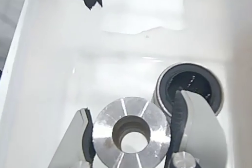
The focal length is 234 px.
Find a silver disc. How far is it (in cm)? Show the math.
Pixel: (148, 152)
Edge pixels: (92, 136), (169, 136)
Size in the image = 169 - 92 = 77 px
Real size: about 3.6 cm
Distance = focal length * real size / size in the image = 234 * 3.6 / 77 = 10.9 cm
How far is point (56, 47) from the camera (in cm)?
22.7
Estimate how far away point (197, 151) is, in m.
0.10
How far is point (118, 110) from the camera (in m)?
0.12
